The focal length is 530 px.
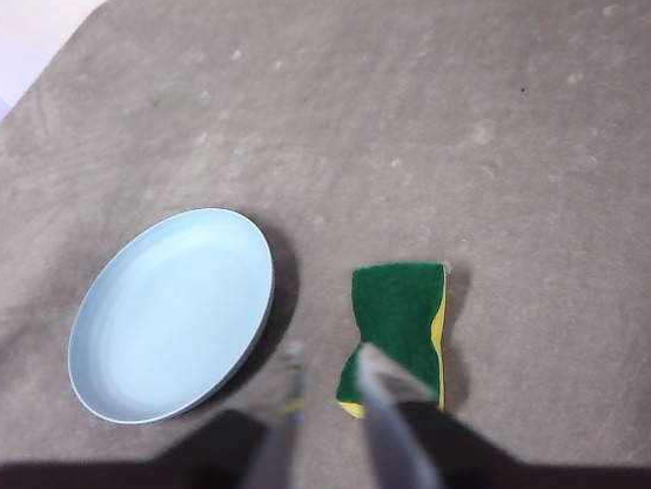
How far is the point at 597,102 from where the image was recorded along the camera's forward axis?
416mm

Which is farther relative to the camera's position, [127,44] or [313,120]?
[127,44]

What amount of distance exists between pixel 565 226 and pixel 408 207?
121mm

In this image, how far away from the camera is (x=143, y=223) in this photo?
56.8 cm

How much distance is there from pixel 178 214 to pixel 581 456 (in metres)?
0.39

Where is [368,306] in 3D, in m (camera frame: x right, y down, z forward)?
(0.029, 0.042, 0.356)

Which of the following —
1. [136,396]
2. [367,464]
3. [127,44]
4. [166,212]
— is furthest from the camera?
[127,44]

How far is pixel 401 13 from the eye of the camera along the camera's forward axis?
0.59 m

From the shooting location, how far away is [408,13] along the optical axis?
0.58 metres

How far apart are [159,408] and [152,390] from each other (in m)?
0.02

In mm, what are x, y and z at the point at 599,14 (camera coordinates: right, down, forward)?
(240, -201, 468)

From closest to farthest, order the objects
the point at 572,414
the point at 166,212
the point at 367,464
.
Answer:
the point at 572,414, the point at 367,464, the point at 166,212

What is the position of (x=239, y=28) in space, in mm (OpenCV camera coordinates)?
(-115, -287, 718)

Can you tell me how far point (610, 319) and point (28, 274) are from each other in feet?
1.89

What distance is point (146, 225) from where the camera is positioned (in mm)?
565

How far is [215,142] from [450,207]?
0.973ft

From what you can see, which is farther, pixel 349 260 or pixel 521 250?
pixel 349 260

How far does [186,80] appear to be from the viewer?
2.295ft

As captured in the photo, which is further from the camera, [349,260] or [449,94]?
[449,94]

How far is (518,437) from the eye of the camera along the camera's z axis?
1.011 ft

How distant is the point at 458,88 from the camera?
48.8cm

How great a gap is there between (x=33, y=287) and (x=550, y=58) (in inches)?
22.22

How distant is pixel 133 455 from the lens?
411 millimetres
